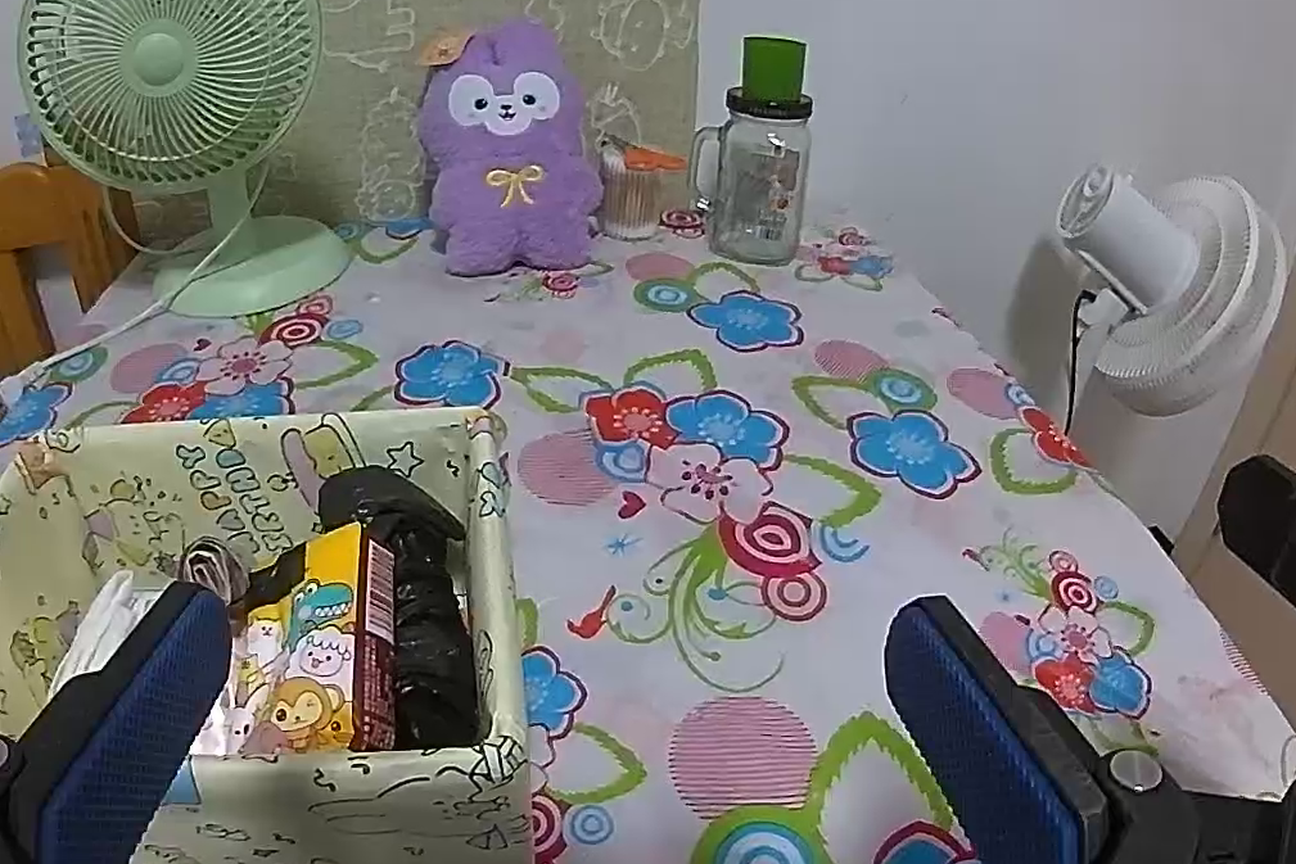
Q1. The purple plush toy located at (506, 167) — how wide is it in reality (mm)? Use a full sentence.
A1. The width of the purple plush toy located at (506, 167) is 125 mm.

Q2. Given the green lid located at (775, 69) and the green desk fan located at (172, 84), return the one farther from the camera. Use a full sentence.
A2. Of the green lid located at (775, 69) and the green desk fan located at (172, 84), the camera is farther from the green lid.

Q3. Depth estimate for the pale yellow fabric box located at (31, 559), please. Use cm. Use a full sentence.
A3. The range from the camera to the pale yellow fabric box located at (31, 559) is 25.3 cm.

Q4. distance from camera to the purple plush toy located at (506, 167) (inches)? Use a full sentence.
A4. The purple plush toy located at (506, 167) is at a depth of 24.1 in.

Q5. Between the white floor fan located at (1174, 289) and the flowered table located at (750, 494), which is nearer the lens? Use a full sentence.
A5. In this photo, of the flowered table located at (750, 494) and the white floor fan located at (1174, 289), the one closer to the camera is the flowered table.

